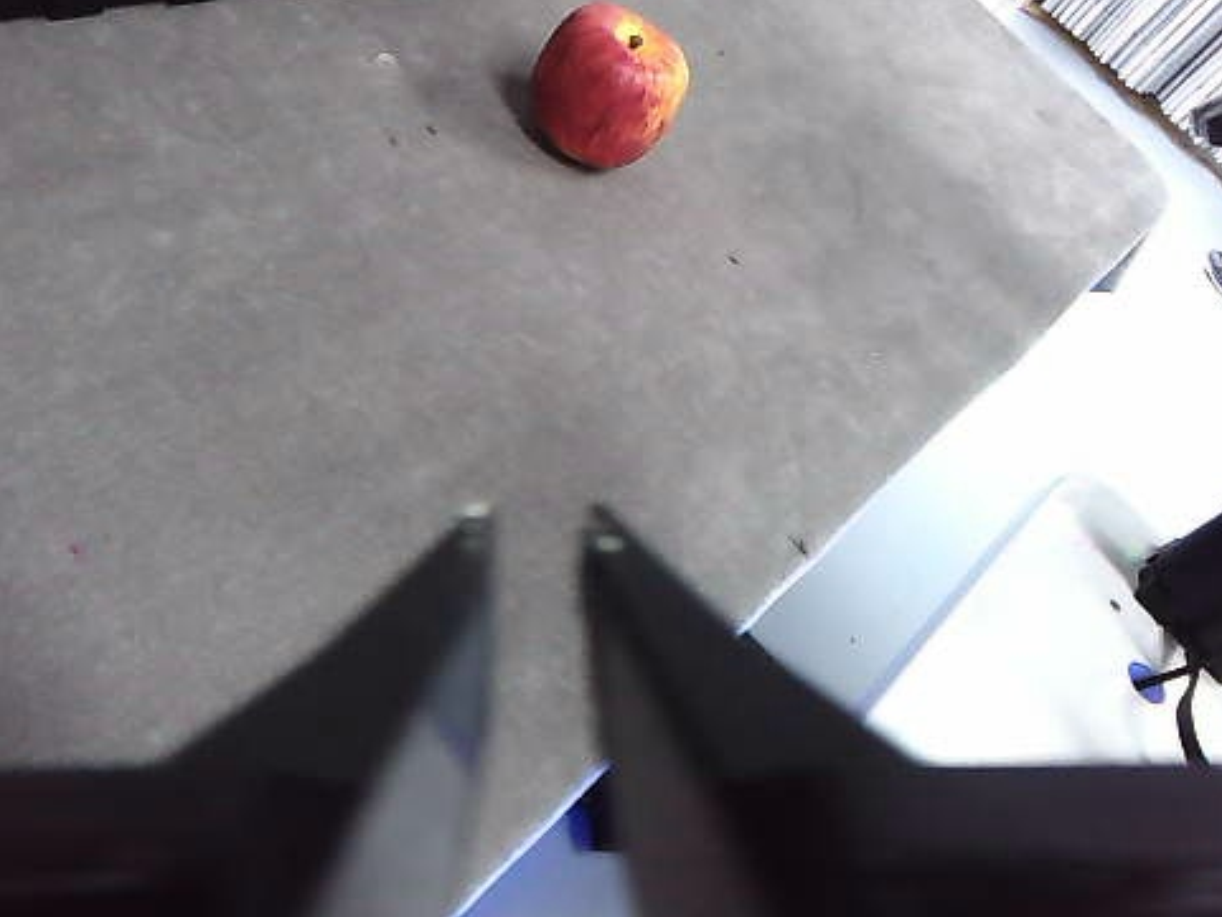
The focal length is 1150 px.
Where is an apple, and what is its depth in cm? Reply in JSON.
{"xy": [608, 74], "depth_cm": 53.0}
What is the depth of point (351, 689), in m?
0.089
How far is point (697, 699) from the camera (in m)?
0.087
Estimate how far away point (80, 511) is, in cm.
35.4
